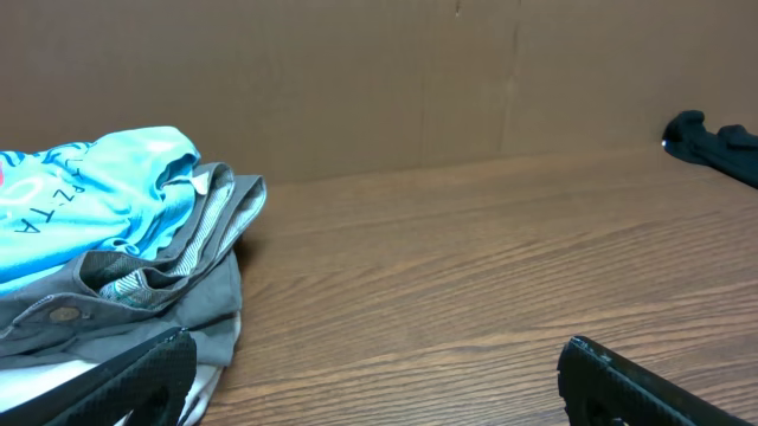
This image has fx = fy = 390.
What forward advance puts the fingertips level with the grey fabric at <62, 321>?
113 millimetres ahead.
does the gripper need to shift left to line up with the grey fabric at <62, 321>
yes
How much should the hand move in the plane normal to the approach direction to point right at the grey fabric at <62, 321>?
Move the gripper 199 millimetres to the left and 93 millimetres down.
